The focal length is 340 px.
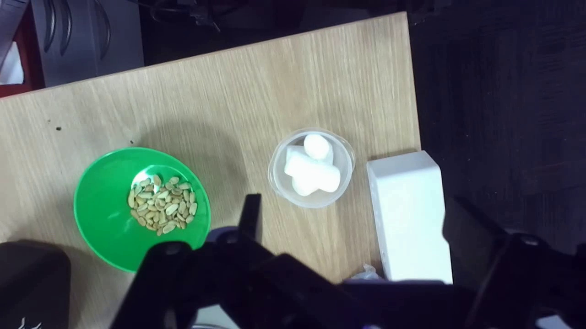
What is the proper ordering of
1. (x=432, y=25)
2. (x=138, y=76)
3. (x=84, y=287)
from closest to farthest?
(x=138, y=76), (x=84, y=287), (x=432, y=25)

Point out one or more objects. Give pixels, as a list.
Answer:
- clear bowl (319, 199)

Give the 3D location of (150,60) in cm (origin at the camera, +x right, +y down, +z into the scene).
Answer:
(-48.9, -36.7, 115.7)

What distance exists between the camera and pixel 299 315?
0.080 metres

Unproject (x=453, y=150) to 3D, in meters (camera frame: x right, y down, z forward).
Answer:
(0.591, -0.058, 1.235)

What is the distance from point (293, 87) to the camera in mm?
425

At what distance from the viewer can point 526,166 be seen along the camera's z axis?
125.9 cm

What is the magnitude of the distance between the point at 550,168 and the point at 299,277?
1.520 metres

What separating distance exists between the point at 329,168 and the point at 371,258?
0.185 meters

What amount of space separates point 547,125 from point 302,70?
1.220m

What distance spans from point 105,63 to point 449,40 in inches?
42.07

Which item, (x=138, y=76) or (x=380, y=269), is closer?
(x=138, y=76)

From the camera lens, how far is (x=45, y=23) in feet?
2.148

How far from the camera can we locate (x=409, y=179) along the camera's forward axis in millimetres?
388

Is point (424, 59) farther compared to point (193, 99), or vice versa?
point (424, 59)

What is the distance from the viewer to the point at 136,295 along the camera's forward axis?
87mm

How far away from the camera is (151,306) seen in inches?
3.29

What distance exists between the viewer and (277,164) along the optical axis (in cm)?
38.5
